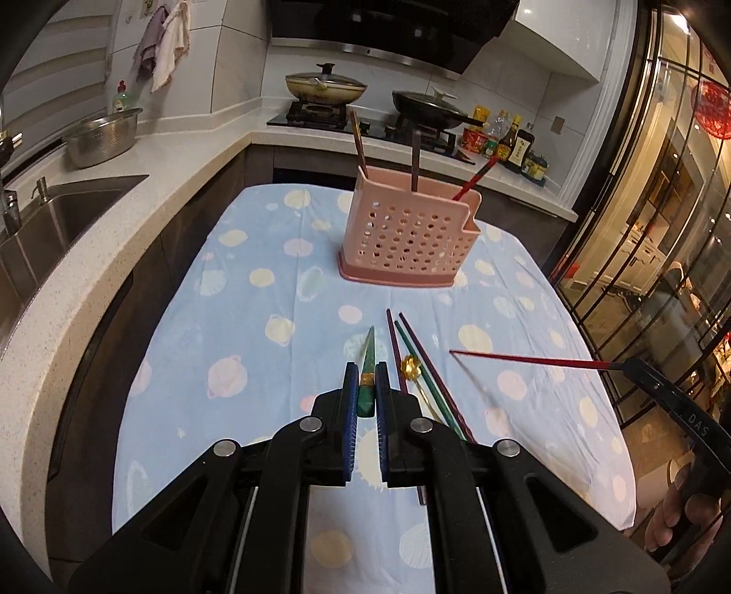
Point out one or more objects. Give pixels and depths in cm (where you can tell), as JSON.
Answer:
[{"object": "green chopstick", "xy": [368, 360]}, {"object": "sink", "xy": [60, 219]}, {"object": "gold spoon", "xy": [409, 364], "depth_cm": 29.8}, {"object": "steel colander", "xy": [102, 136]}, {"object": "pink perforated utensil holder", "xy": [406, 237], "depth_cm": 34.9}, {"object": "blue planet-print cloth", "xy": [274, 320], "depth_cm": 30.8}]

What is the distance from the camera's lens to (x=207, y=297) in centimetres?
30.5

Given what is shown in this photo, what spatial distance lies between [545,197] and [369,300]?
1014mm

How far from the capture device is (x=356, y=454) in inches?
8.89

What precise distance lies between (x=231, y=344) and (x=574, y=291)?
2.649 metres

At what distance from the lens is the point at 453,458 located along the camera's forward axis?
58 millimetres

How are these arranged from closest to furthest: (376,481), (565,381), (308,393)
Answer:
(376,481) < (308,393) < (565,381)

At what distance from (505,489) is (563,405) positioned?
38.0cm

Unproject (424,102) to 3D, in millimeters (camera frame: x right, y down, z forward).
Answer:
(215, -715, 838)

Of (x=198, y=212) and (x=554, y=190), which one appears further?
(x=554, y=190)

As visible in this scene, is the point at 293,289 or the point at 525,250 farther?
the point at 525,250

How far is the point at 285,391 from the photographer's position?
0.831ft

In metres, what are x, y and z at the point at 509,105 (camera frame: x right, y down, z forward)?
(0.772, -1.028, 1.109)

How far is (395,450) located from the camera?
6.9 centimetres

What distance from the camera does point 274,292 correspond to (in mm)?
337

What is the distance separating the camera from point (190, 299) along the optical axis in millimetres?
296

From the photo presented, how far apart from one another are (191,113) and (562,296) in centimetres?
167.2

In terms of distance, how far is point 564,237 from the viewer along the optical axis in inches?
41.22
